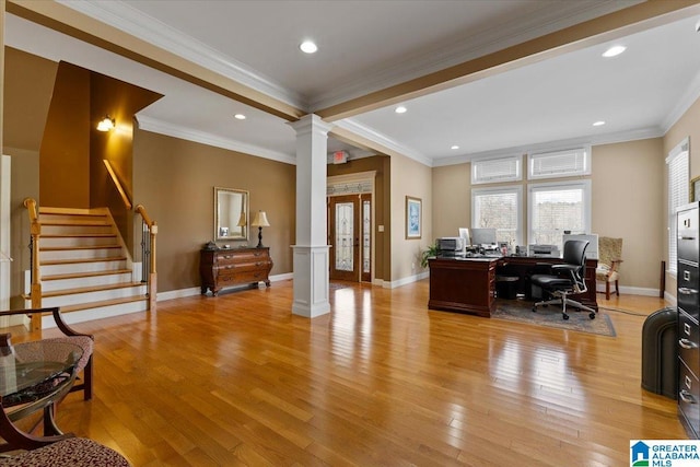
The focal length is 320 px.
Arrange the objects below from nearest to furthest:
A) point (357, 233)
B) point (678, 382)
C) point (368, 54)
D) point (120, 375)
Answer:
point (678, 382)
point (120, 375)
point (368, 54)
point (357, 233)

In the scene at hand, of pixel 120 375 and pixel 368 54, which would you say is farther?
pixel 368 54

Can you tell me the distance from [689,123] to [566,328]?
330 centimetres

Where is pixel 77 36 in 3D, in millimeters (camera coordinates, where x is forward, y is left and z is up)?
(2461, 2122, 1531)

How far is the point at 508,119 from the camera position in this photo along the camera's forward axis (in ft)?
16.8

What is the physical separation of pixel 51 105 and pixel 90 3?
562 centimetres

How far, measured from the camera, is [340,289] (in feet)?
20.9

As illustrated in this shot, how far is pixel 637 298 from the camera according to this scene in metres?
5.39

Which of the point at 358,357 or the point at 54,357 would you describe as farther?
the point at 358,357

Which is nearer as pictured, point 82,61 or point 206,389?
point 206,389

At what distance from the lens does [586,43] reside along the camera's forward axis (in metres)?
2.58

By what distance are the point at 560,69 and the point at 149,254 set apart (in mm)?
6131

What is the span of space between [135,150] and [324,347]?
4347 millimetres

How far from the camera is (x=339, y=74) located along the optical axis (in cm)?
364

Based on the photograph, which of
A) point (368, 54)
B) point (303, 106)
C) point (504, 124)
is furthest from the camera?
point (504, 124)

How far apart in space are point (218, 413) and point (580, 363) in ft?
9.75

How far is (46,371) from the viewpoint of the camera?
1.48 metres

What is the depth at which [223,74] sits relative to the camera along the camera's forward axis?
131 inches

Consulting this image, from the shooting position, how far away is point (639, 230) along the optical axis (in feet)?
18.7

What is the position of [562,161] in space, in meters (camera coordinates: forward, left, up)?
(6.39, -4.29, 1.46)

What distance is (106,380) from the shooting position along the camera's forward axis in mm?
2479

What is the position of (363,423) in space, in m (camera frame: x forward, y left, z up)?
(1.94, -0.08, -1.17)

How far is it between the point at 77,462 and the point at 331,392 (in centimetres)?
154
